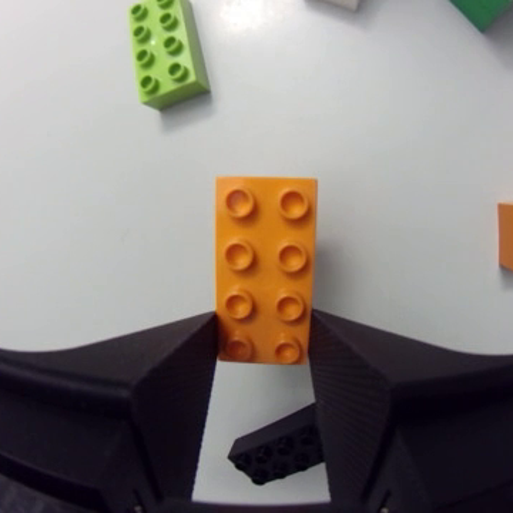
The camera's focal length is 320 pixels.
estimated depth of the small green brick at column 171, row 79: 13 centimeters
the orange brick at column 264, row 205 - width: 3 centimeters
the orange brick at column 264, row 205 camera range: 10 centimeters
